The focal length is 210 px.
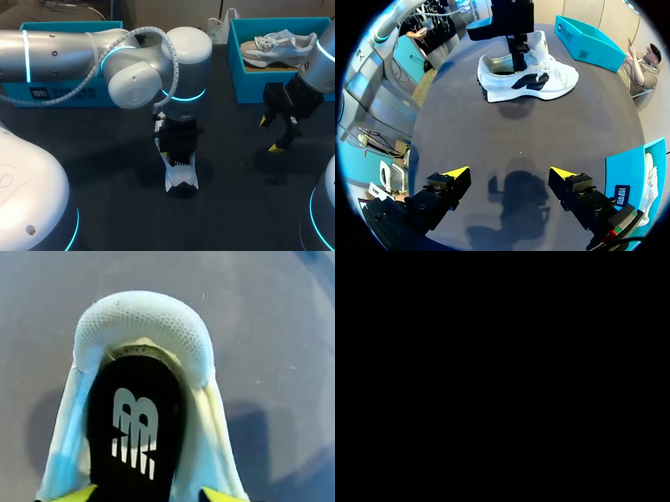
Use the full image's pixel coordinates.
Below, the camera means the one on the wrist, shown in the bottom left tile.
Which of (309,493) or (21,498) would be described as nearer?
(21,498)

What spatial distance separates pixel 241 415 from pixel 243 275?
0.150 metres

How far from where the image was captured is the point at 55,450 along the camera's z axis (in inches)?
3.30

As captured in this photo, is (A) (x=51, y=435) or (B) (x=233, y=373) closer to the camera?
(A) (x=51, y=435)

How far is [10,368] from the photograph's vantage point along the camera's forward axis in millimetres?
159

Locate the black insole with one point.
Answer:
(134,428)

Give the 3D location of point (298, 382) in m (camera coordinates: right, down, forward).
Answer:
(0.142, 0.001, 0.194)

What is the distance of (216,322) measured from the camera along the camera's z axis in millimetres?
189

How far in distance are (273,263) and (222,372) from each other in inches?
6.77

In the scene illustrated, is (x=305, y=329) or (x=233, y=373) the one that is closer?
(x=233, y=373)

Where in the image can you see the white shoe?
(143, 326)

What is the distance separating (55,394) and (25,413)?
3.6cm

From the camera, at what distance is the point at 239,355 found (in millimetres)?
188

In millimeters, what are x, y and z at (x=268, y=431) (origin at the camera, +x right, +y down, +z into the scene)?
(99, 50, 181)

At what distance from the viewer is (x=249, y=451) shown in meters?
0.176

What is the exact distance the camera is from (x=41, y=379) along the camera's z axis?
16.2cm

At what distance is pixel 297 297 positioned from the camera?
0.212m

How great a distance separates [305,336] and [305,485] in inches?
6.79

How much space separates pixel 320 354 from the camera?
205 millimetres
